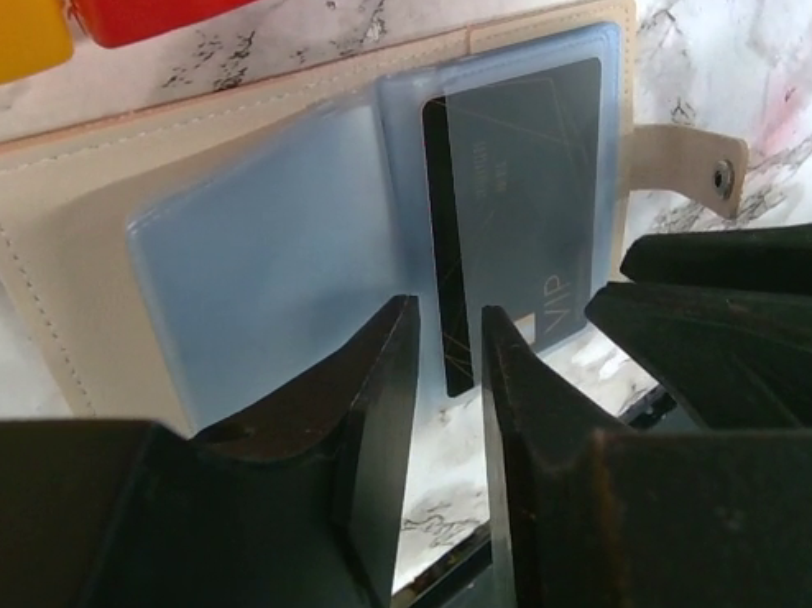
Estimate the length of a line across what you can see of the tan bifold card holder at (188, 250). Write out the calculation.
True size ≈ 16.6 cm
Edge pixels: (28, 324), (742, 144)
Size in pixels = √((742 - 28)² + (324 - 144)²) = 736 px
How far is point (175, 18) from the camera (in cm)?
8.0
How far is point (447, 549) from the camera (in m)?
0.23
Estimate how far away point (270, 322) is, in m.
0.14
